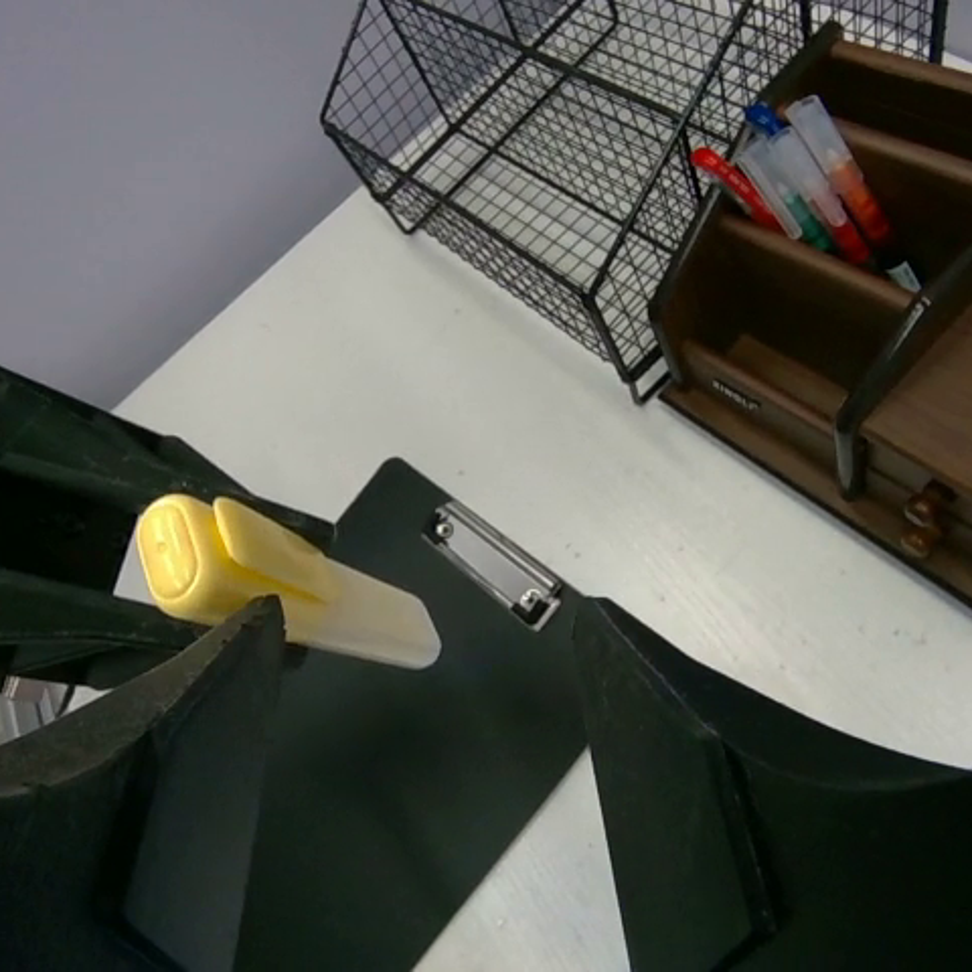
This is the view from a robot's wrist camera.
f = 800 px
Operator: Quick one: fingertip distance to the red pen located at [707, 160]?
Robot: 26.5 cm
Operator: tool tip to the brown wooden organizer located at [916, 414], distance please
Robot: 24.3 cm
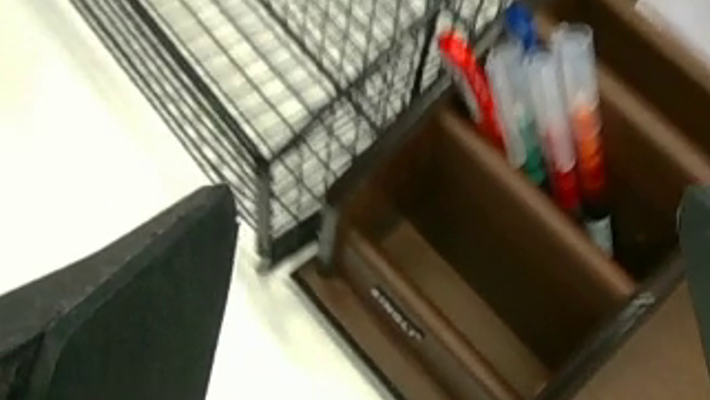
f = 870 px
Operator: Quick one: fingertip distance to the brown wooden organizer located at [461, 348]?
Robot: 19.1 cm
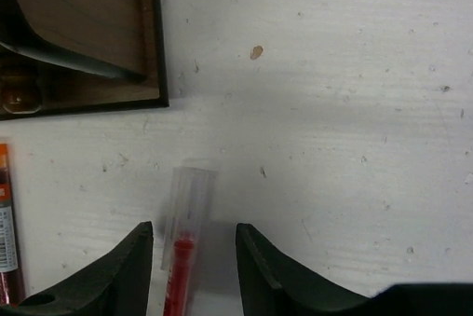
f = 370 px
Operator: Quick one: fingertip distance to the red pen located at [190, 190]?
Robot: 1.9 cm
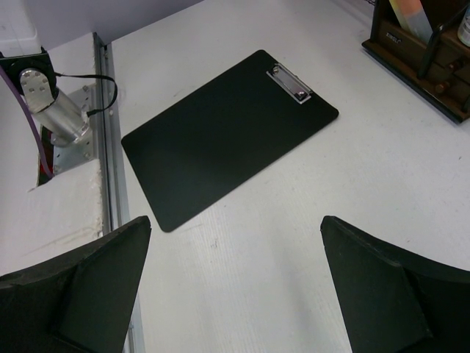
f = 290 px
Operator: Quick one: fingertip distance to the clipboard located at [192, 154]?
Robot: 32.1 cm
